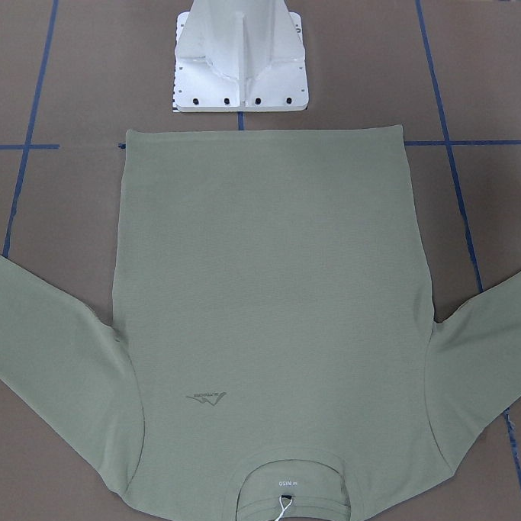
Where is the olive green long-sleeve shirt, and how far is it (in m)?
(273, 307), 0.860 m
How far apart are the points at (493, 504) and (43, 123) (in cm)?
100.8
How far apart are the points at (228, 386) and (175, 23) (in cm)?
78.6
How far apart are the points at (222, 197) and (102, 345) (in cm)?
32.7
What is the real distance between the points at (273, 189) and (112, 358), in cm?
40.4
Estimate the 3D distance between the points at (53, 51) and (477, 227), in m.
0.91
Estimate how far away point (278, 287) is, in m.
0.88
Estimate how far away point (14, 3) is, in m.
1.12
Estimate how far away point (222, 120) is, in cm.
101.9
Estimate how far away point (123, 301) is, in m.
0.85
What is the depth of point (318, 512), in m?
0.73
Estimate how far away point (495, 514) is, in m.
0.74
